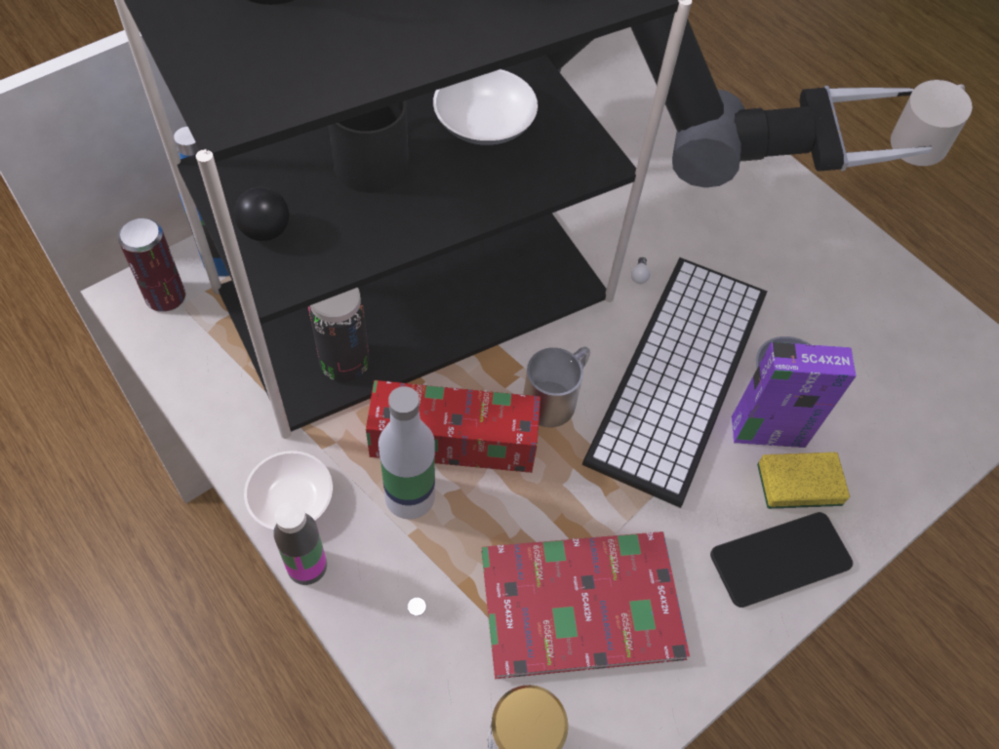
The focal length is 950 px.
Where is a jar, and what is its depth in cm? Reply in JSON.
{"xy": [340, 335], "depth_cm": 111.6}
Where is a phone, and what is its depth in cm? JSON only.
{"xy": [780, 559], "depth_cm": 111.9}
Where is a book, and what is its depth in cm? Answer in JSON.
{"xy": [581, 605], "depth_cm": 106.9}
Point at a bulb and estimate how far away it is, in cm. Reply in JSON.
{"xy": [640, 271], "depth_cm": 131.1}
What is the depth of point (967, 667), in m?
1.885
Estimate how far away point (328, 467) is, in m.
1.159
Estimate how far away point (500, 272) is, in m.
1.314
